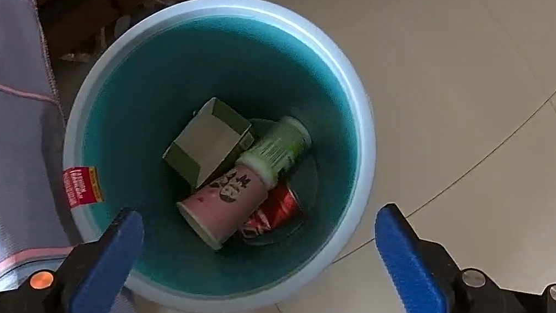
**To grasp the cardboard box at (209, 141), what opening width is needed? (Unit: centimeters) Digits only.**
6.7

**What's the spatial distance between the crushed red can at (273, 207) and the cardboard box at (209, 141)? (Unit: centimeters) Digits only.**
10.7

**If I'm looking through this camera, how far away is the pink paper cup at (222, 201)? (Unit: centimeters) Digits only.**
34.0

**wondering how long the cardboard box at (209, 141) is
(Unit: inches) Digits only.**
3.8

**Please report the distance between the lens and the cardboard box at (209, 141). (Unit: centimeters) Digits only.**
37.7

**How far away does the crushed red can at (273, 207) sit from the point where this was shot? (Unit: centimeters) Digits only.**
38.8

